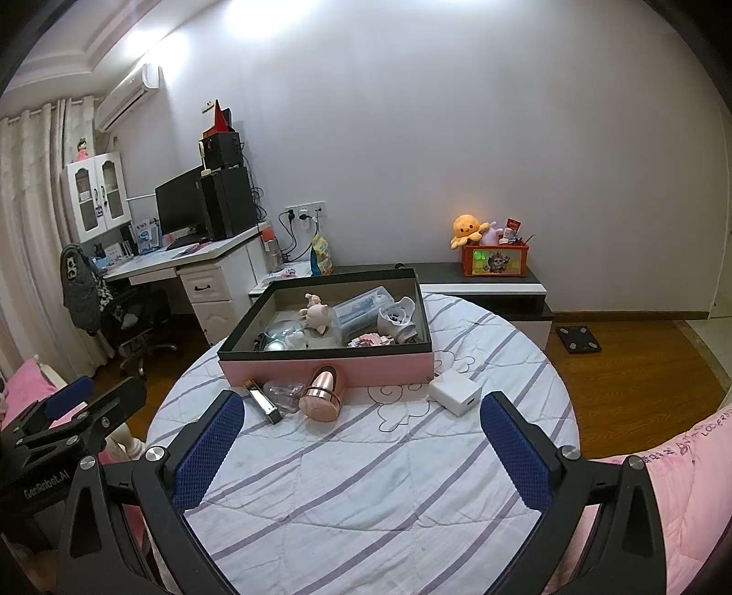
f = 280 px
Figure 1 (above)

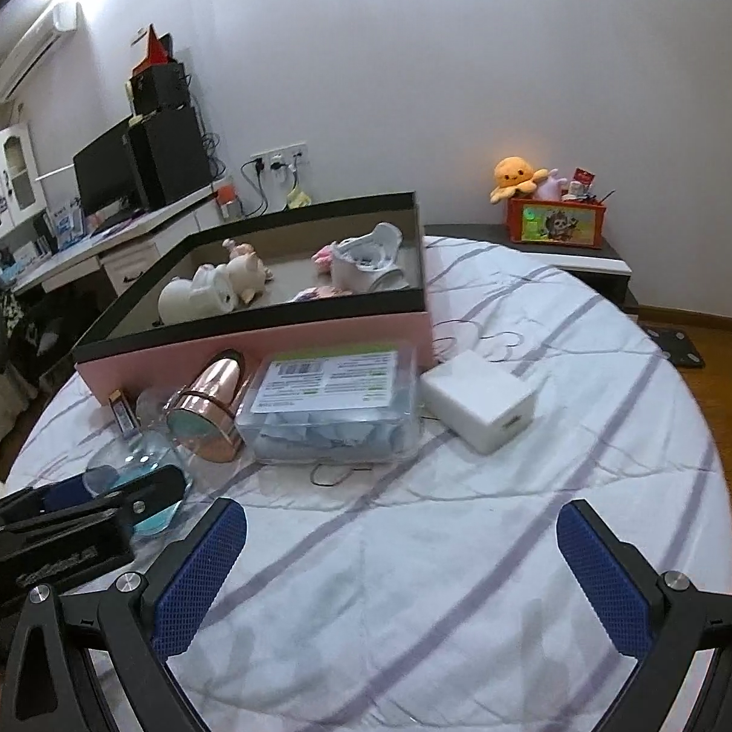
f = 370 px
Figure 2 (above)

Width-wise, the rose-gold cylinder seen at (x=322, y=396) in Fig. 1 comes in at 0.04 m.
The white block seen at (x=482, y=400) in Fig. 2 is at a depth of 0.18 m.
